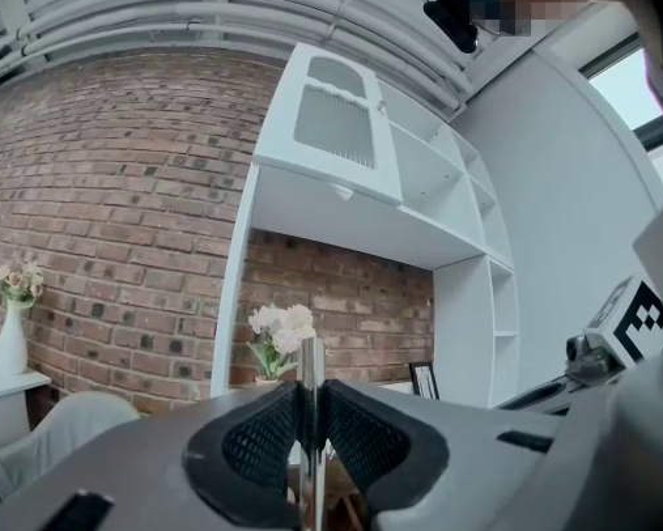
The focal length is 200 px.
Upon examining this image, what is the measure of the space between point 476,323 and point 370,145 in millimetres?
604

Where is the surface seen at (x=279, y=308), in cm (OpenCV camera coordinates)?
(-15.2, 12.4, 55.1)

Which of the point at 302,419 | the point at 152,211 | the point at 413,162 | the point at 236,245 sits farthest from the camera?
the point at 413,162

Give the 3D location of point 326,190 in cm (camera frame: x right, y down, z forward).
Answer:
(-0.8, -14.4, 37.0)

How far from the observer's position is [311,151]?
335mm

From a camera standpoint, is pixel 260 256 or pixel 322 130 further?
pixel 260 256

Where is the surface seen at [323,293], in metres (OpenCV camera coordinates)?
(-0.024, 0.090, 0.626)

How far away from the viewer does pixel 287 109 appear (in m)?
0.347

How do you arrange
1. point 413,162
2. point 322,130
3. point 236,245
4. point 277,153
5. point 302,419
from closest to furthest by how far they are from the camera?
point 302,419
point 236,245
point 277,153
point 322,130
point 413,162

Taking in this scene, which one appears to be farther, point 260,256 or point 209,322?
point 260,256

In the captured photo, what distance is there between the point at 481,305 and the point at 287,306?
615 mm

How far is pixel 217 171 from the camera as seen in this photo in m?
0.576

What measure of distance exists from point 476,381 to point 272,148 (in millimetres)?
803

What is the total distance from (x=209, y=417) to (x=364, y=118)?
612mm

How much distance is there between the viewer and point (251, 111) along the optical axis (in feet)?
2.317

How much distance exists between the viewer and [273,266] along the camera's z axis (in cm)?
57.7

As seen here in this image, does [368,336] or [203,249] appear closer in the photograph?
[203,249]

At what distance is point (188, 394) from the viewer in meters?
0.377

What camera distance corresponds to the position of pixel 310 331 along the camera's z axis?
1.122 ft

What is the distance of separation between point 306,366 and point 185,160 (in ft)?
2.559

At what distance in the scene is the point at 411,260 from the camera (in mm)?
701

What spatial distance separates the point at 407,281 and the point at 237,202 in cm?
70.4

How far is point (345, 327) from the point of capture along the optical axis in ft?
2.061
